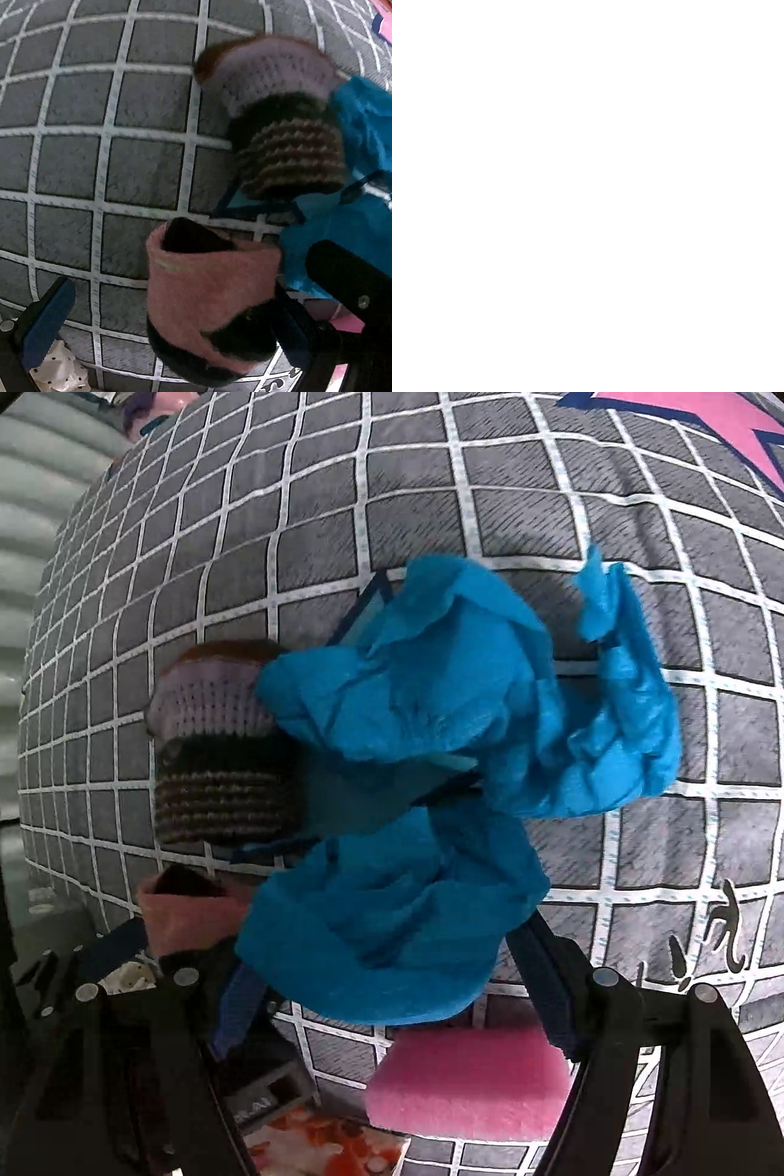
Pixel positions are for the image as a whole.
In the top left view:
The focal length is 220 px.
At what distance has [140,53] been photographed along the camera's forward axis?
0.088 metres

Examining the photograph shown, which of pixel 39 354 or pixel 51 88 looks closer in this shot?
pixel 39 354

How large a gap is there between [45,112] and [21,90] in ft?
0.087

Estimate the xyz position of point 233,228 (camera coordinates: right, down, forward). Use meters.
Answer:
(0.018, 0.015, 0.101)

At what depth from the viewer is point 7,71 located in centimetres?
7.7

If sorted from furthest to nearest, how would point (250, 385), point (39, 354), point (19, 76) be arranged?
point (250, 385), point (19, 76), point (39, 354)

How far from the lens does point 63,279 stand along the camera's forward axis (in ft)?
0.265

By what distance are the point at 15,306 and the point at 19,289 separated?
0.017 m

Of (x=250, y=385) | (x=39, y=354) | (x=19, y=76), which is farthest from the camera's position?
(x=250, y=385)

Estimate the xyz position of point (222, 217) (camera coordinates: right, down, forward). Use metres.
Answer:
(0.012, 0.010, 0.100)

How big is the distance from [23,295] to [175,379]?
0.112 m

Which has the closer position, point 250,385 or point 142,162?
point 142,162

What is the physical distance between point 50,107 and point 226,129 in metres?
0.087

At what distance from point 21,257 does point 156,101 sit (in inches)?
4.21

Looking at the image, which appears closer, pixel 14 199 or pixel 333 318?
pixel 14 199

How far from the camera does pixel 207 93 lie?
93mm

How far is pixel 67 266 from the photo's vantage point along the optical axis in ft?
0.293

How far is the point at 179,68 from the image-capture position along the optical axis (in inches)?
3.58

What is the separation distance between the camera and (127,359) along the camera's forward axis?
99 millimetres

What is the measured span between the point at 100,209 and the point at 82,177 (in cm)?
1.7

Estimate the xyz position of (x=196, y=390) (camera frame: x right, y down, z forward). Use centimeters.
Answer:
(0.6, 13.6, 10.7)

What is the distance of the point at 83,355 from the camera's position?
0.314 ft

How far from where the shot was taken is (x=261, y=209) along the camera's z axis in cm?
10.1
